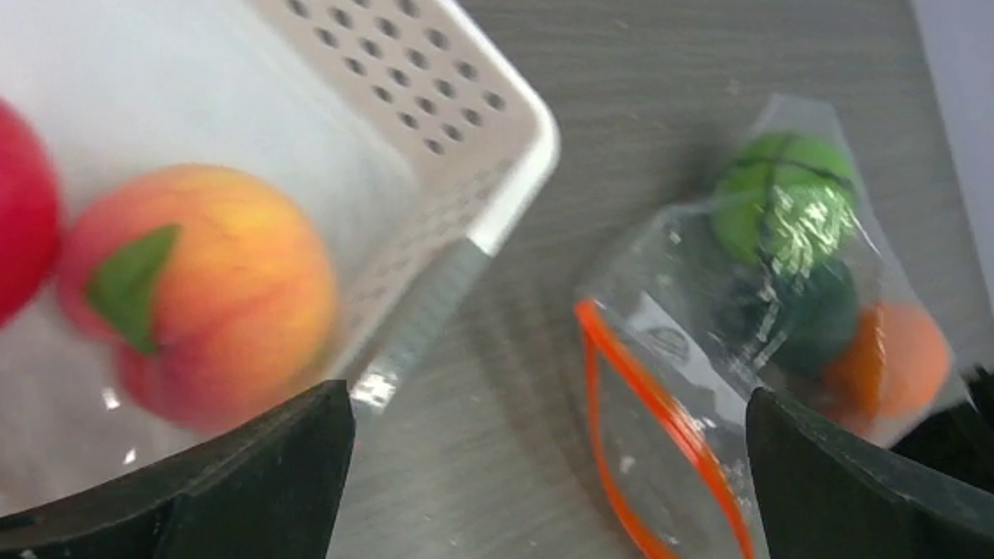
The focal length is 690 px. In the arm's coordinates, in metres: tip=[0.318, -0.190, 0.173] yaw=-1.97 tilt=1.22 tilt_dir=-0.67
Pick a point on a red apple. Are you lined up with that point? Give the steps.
Red apple: pixel (27, 203)
Where the gripper would land if lowered vertically: (315, 438)
Offset right in the picture ~ -0.101 m
Offset up in the picture ~ 0.053 m
Picture right, in the arm's axes = (cos(yaw), sin(yaw)) = (cos(-1.97), sin(-1.97)) = (-0.389, -0.921)
Picture up, in the arm's axes = (-sin(yaw), cos(yaw)) = (0.921, -0.389)
Move = offset right * picture right + offset up * picture up = -0.101 * (-0.389, -0.921) + 0.053 * (0.921, -0.389) = (0.088, 0.072) m
Goal = tip + move = (0.318, -0.190) + (0.088, 0.072) = (0.406, -0.118) m
Distance to move = sqrt(0.088**2 + 0.072**2) = 0.114 m
Lined up (within 0.02 m)? 0.114 >= 0.02, so no
